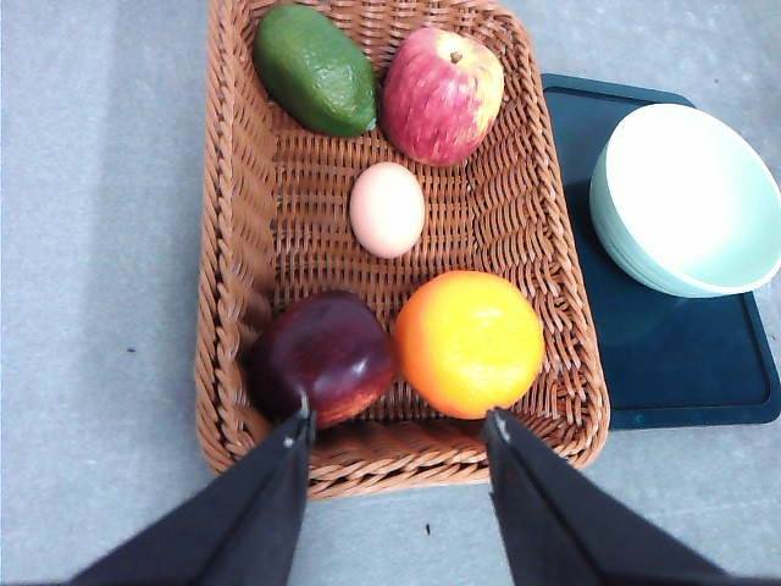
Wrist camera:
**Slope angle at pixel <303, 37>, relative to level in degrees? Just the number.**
14

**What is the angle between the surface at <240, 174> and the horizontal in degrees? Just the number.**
65

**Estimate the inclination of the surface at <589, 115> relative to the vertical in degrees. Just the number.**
87

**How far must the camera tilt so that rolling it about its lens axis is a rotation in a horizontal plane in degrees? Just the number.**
25

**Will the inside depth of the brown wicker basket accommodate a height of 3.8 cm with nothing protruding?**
Yes.

